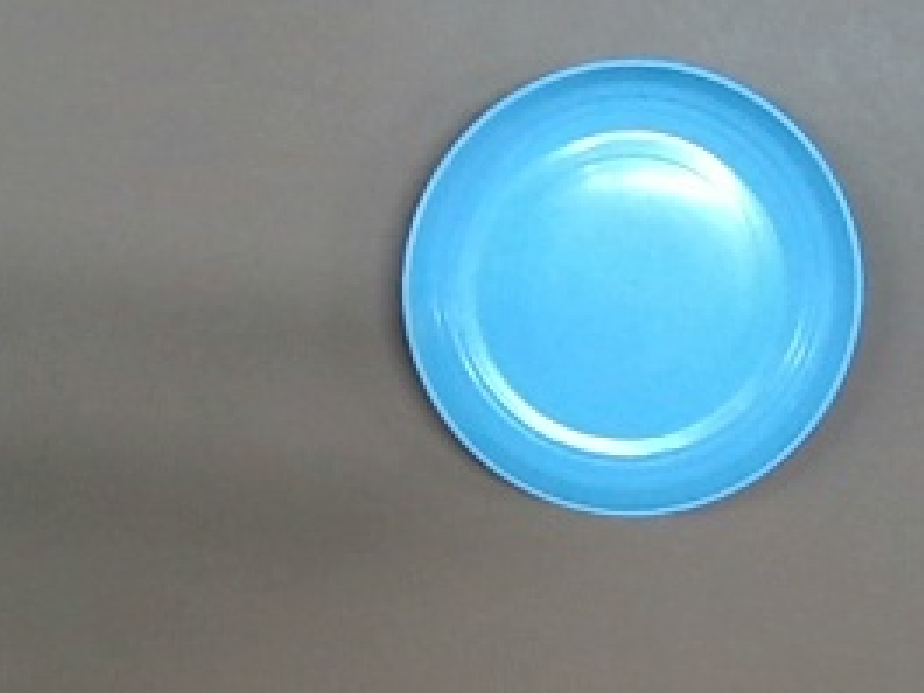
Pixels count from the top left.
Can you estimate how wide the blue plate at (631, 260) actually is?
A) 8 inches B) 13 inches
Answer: A)
